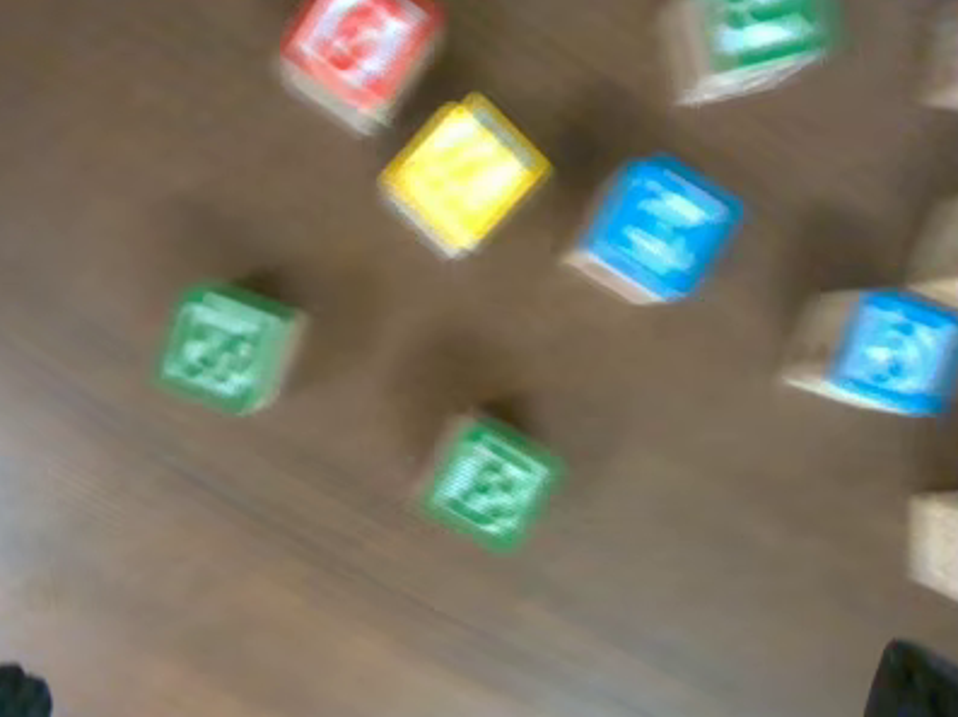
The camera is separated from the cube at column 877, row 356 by nine inches.
